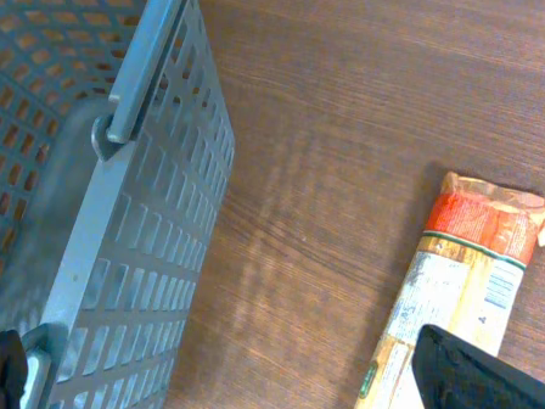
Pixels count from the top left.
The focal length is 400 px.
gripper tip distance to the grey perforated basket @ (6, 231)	433 millimetres
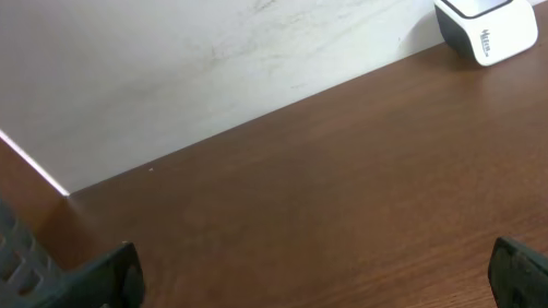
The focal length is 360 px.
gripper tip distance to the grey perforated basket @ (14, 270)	344 millimetres
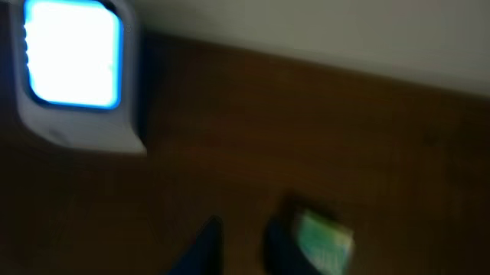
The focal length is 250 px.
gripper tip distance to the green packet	179 millimetres
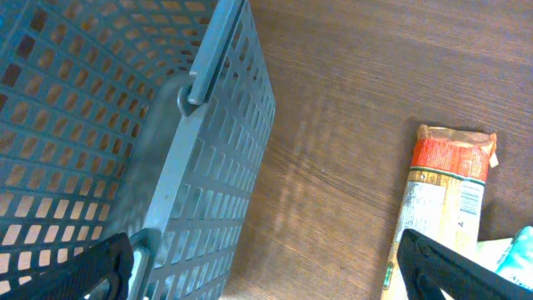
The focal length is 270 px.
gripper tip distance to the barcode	345 millimetres
